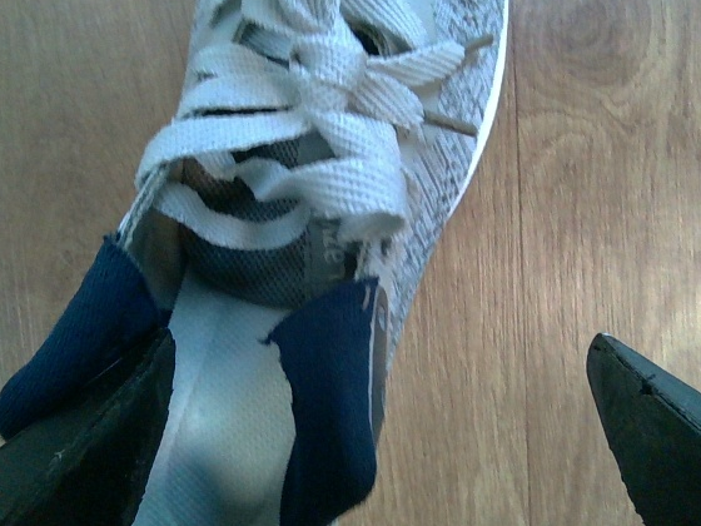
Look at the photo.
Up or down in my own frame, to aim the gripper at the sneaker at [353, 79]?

Up.

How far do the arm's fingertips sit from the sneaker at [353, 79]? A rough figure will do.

Approximately 0.05 m.

